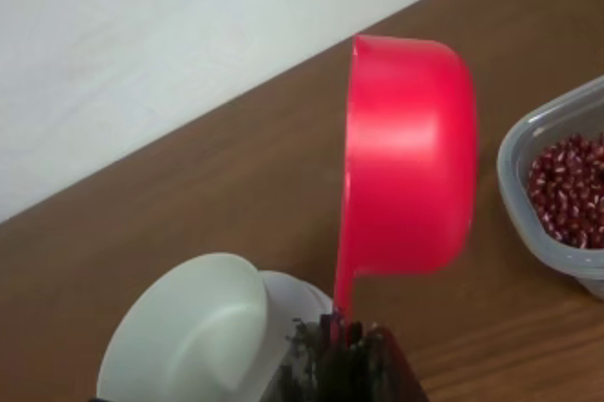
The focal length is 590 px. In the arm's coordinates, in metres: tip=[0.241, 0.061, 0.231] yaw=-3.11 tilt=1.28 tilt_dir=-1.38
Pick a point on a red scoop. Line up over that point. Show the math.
Red scoop: pixel (406, 158)
Spot straight below the gripper: below the picture
Error right in the picture ~ 0.019 m
Error up in the picture ~ 0.018 m
Picture right, in the arm's axes = (cos(yaw), sin(yaw)) = (cos(-3.11), sin(-3.11)) = (-1.000, -0.032)
Picture up, in the arm's axes = (-sin(yaw), cos(yaw)) = (0.032, -1.000)
Move = error right * picture right + error up * picture up = 0.019 * (-1.000, -0.032) + 0.018 * (0.032, -1.000) = (-0.018, -0.019) m
Target = tip + move = (0.241, 0.061) + (-0.018, -0.019) = (0.223, 0.042) m
Length of the move = sqrt((-0.018)**2 + (-0.019)**2) = 0.026 m
Lined up before the move (within 0.02 m)? 0.026 >= 0.02, so no
